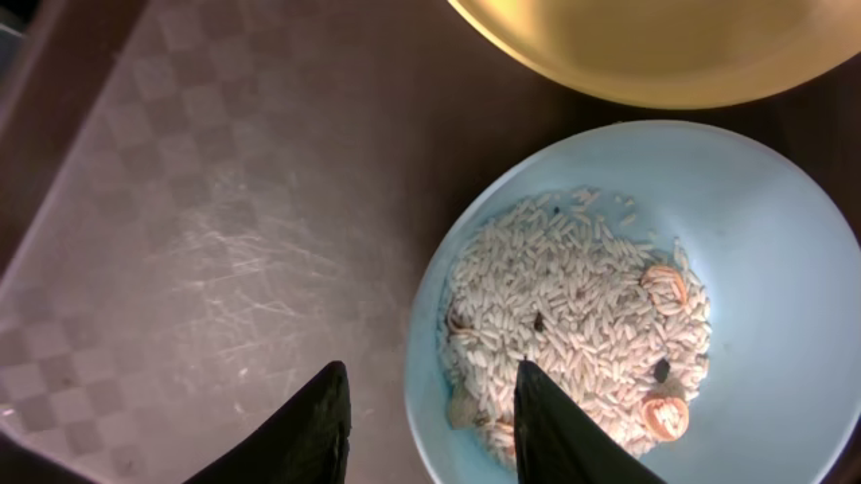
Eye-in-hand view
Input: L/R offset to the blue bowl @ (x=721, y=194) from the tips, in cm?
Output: right by 8.7
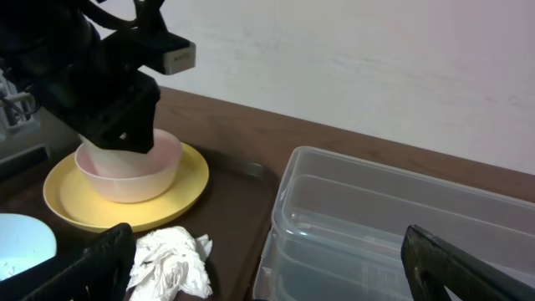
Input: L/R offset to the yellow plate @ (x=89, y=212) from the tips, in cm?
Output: left by 19.2
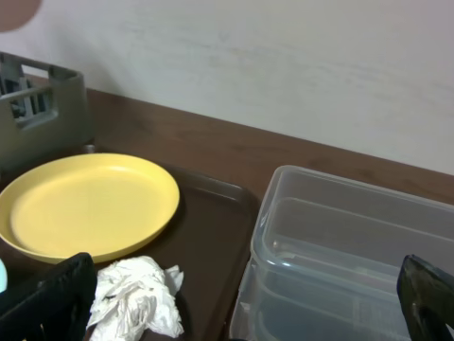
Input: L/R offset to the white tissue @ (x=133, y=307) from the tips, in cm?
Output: left by 8.2
